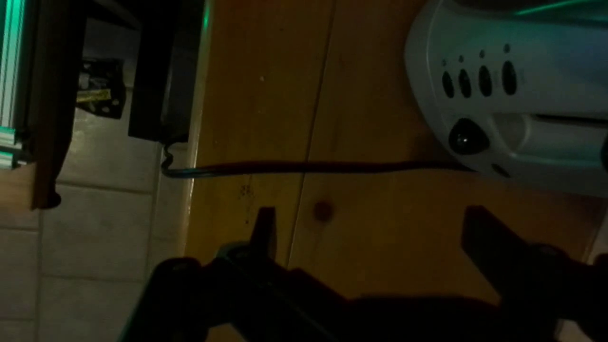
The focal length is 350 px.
**Question:** The dark knob at (469, 137) wider than 2 in?
a: No
b: Yes
**Answer:** a

**Question:** where is the dark knob at (469, 137) relative to the metal toaster at (541, 102) in camera left/right, up/down, forward/back terms?
**Answer:** left by 0.4 in, down by 0.4 in, forward by 2.0 in

